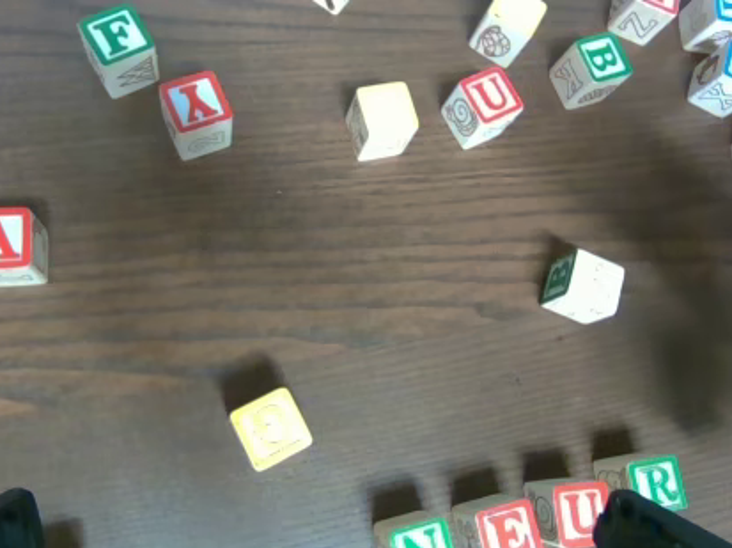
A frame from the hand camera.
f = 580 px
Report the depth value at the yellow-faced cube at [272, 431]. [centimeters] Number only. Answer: 27.0
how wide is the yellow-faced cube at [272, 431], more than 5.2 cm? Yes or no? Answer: No
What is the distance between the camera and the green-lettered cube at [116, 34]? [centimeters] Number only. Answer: 29.5
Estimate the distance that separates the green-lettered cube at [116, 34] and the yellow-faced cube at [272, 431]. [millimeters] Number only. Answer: 217
